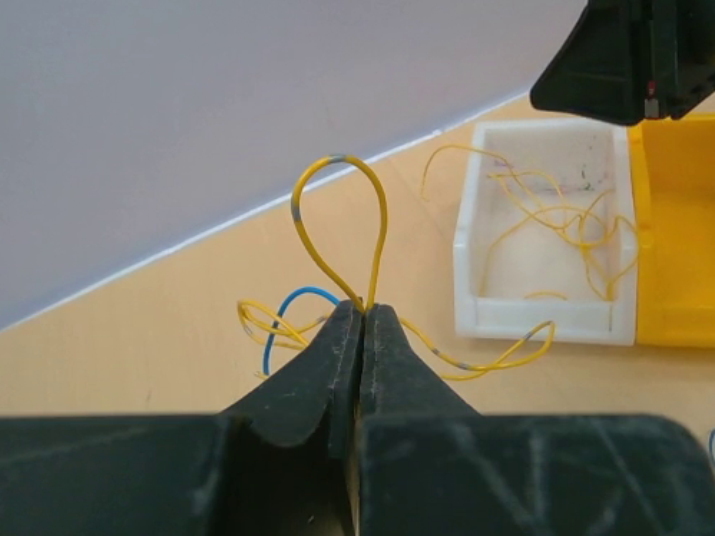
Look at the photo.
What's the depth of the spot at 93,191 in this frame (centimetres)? 52.4 centimetres
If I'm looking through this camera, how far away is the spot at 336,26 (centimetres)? 49.6 centimetres
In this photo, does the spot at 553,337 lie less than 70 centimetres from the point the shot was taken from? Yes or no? Yes
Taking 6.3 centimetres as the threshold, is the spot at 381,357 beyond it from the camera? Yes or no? Yes
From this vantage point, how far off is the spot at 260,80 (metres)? 0.507 metres
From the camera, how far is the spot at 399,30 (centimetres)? 51.9 centimetres
